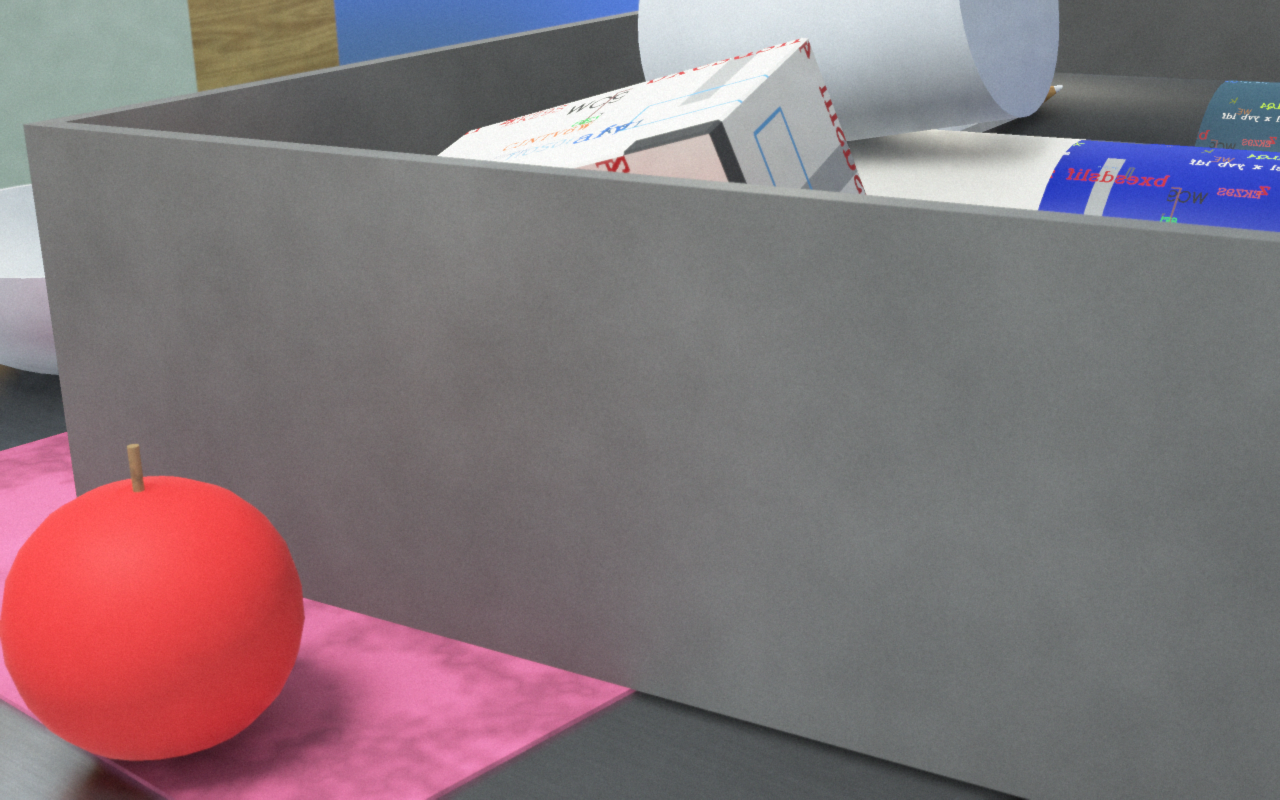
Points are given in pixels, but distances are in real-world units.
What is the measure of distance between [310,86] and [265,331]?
0.136m

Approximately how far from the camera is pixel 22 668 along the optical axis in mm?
359

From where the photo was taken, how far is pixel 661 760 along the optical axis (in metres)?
0.376

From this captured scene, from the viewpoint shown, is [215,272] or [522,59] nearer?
[215,272]

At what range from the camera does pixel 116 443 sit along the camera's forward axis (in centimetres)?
48.5

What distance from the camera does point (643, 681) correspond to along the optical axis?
0.402m

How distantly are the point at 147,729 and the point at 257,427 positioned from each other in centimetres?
11.2

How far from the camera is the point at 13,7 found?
3.563m

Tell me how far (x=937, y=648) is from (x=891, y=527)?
0.027 m

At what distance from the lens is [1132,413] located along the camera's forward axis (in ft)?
1.045

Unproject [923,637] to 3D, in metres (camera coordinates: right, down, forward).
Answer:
(0.058, 0.049, 0.357)

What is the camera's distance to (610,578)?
39.9 cm

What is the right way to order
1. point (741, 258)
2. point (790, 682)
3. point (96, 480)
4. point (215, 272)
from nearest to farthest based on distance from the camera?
1. point (741, 258)
2. point (790, 682)
3. point (215, 272)
4. point (96, 480)

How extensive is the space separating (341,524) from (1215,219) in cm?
26.5

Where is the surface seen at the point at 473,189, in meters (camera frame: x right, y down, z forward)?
(-0.037, -0.047, 0.389)

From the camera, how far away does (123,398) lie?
1.566 feet

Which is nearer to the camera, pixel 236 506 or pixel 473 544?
pixel 236 506

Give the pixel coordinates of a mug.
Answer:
(877, 53)
